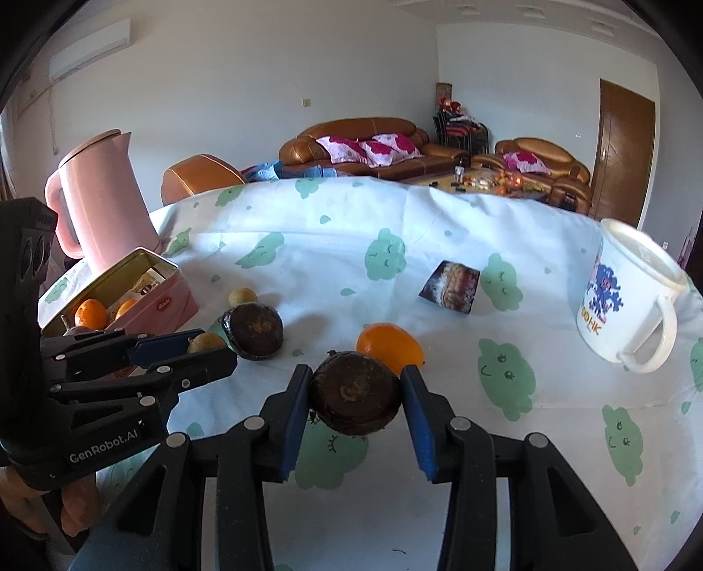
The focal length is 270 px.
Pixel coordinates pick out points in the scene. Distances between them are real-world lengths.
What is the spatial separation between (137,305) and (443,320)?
254 mm

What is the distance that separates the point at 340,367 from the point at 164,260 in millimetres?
232

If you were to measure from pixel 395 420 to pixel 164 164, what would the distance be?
101.41 inches

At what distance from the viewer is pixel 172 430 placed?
0.442 feet

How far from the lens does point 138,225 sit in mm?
296

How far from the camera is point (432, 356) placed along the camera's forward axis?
17.7 cm

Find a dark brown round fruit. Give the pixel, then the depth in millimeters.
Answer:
[353,395], 102 millimeters

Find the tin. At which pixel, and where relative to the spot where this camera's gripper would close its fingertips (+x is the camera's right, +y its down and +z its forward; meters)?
(171, 303), offset (-0.166, -0.036, 0.074)

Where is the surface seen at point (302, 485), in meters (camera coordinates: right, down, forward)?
(-0.027, 0.096, 0.116)

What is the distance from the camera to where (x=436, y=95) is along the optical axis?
3.174 metres

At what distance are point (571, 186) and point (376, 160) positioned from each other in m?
2.154

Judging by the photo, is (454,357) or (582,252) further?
(582,252)

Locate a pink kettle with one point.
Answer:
[100, 201]

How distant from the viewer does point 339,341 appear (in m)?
0.195

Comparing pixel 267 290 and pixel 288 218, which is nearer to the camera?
pixel 267 290

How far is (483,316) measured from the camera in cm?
20.4

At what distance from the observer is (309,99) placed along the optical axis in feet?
7.257

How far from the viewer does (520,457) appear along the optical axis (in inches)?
2.42

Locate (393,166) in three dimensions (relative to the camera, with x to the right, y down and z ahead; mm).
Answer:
(354, -1267, 2260)

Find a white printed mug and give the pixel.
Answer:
(627, 303)

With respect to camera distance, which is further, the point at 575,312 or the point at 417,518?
the point at 575,312
